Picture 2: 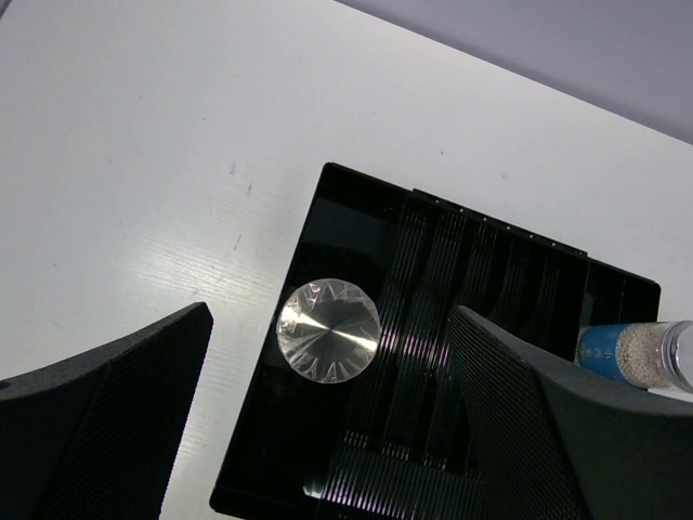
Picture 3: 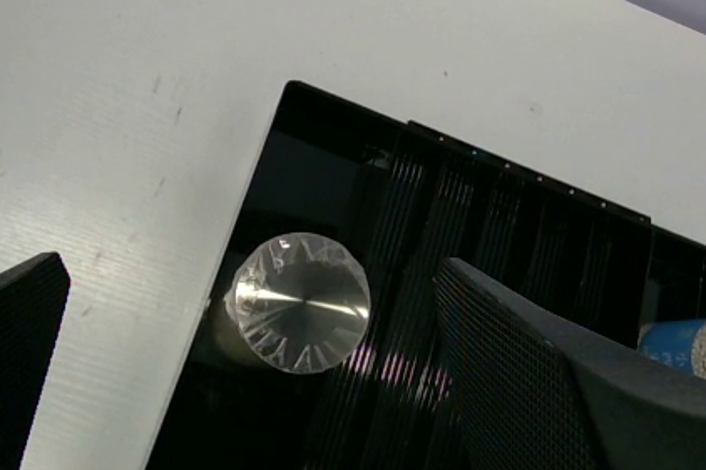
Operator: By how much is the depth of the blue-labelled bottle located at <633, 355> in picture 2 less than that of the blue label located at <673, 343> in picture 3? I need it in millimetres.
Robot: 72 mm
